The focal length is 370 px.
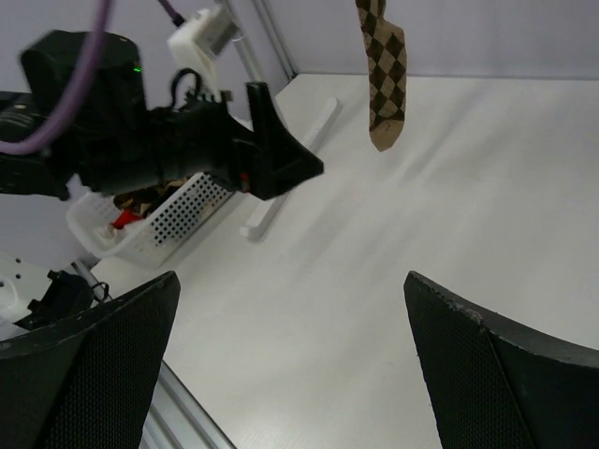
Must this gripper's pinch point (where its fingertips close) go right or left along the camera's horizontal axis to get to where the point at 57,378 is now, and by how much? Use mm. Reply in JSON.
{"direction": "left", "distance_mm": 45}

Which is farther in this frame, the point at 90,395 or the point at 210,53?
the point at 210,53

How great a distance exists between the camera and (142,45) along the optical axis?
76.7 centimetres

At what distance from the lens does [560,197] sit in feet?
1.464

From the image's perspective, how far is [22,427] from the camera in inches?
2.54

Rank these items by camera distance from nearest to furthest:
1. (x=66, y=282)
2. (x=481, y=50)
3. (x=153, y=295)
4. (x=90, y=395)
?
1. (x=90, y=395)
2. (x=153, y=295)
3. (x=66, y=282)
4. (x=481, y=50)

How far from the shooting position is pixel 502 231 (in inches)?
17.57

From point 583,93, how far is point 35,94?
0.686 m

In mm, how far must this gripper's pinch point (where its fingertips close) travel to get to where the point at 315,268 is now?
374

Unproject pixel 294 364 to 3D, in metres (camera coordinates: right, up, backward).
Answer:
(-0.006, -0.163, -0.436)

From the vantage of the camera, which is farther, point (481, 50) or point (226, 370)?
point (481, 50)

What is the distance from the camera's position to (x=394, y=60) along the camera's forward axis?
46.0cm

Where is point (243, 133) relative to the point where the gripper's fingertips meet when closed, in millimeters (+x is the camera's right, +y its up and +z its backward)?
(-44, 102, -168)

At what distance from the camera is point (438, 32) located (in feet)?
2.244

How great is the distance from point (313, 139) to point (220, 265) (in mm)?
298

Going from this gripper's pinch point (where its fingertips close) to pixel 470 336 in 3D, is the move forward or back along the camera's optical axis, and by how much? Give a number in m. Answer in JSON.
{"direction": "back", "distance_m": 0.055}

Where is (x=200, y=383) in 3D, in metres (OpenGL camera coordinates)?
(-0.126, -0.200, -0.466)

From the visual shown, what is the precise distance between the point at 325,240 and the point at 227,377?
0.230 metres

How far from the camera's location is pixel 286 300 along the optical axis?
0.502m

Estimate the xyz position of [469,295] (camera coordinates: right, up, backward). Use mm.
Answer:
(191, -76, -410)

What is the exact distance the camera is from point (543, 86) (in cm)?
58.7

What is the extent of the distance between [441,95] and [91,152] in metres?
0.610

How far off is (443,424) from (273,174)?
251 millimetres

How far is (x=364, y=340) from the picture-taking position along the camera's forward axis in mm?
422

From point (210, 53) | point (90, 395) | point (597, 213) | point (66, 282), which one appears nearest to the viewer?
point (90, 395)

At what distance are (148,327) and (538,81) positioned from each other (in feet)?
2.327

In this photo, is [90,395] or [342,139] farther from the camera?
[342,139]
